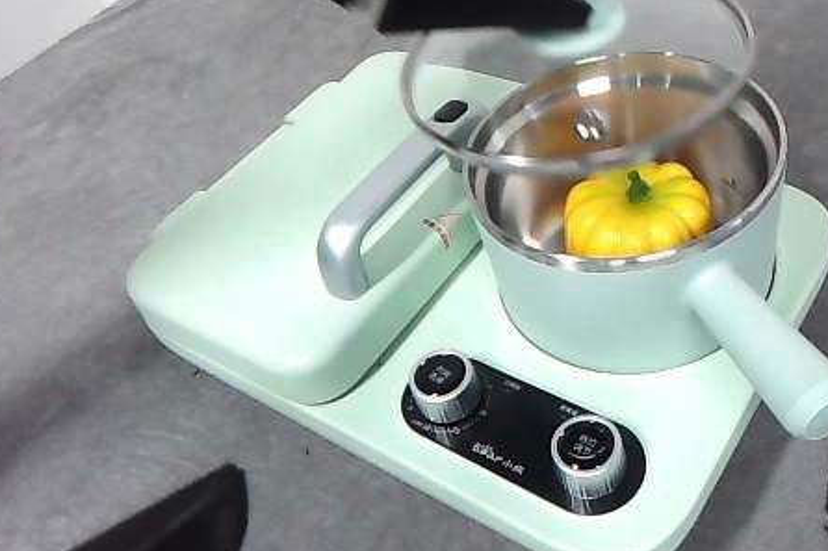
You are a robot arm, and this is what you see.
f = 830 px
The side-to-side move that centers the gripper on the pumpkin is 51 mm to the right.
